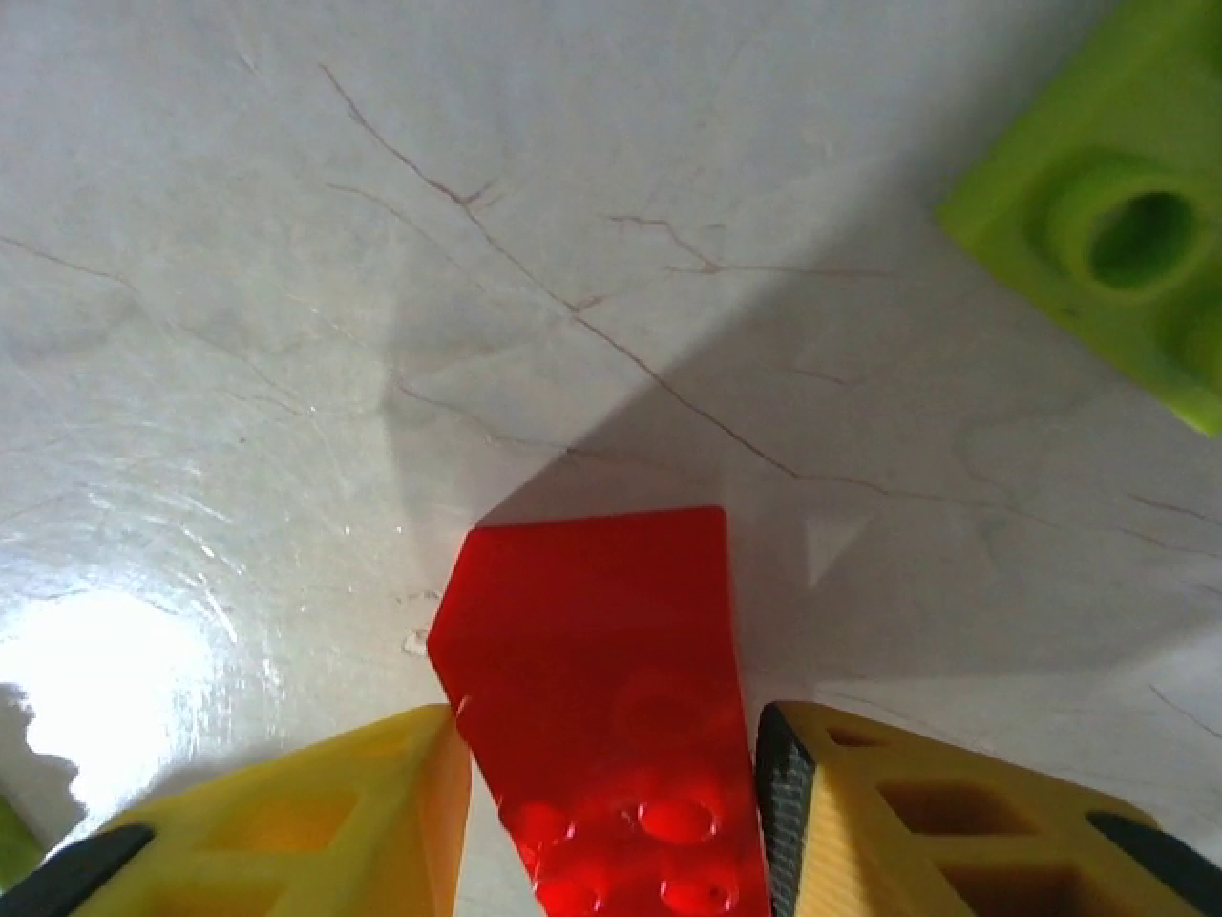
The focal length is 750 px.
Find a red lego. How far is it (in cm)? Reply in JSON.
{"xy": [583, 635], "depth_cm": 7.3}
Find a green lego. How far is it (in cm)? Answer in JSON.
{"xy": [1089, 211], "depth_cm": 5.3}
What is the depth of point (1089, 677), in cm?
9.6
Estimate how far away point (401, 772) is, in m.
0.072
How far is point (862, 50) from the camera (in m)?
0.061
